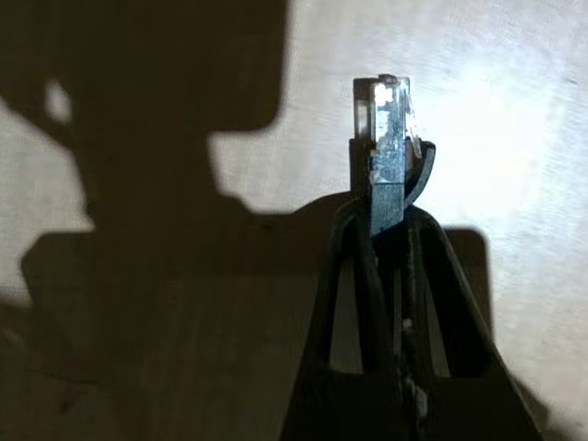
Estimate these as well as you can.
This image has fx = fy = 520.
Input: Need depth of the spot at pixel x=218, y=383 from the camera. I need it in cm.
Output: About 13.9 cm
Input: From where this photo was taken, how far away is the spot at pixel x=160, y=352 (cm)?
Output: About 13.7 cm
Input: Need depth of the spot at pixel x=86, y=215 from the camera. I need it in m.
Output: About 0.128 m
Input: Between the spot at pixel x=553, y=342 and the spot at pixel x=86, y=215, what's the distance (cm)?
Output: About 12.2 cm
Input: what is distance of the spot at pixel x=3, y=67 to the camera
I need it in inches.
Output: About 4.8 in
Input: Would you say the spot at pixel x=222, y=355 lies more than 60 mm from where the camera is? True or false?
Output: True
